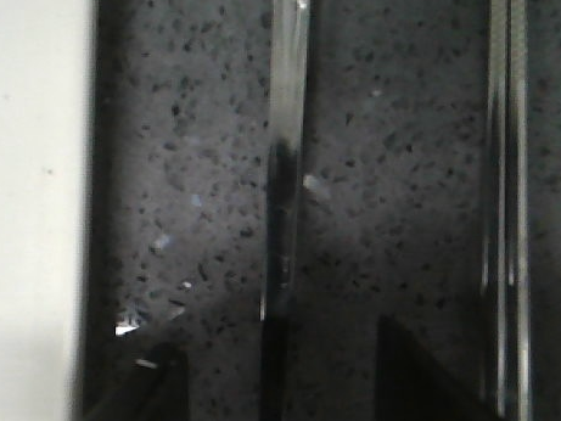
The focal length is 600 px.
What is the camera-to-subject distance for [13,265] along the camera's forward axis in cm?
13.6

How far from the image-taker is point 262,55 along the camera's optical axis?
0.456ft

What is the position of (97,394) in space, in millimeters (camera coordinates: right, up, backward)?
(-42, -43, -138)

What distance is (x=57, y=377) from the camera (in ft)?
0.446

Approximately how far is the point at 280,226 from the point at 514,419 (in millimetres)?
70

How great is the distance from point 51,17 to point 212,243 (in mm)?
62

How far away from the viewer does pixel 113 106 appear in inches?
5.45

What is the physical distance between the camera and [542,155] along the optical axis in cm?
14.0

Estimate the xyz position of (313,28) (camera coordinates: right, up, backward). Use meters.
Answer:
(0.008, 0.042, -0.140)

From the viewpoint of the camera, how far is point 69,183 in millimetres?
135

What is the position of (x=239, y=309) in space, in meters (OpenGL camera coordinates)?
(-0.010, -0.023, -0.139)

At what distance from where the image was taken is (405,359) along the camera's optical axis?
0.102 meters

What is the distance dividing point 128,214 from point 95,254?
0.012 metres

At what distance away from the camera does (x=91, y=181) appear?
0.137 metres

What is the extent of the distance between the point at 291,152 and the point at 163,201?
32mm

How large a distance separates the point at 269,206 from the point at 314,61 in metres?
0.035

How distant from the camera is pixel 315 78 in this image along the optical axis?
13.9 cm

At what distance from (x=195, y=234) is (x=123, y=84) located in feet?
0.125
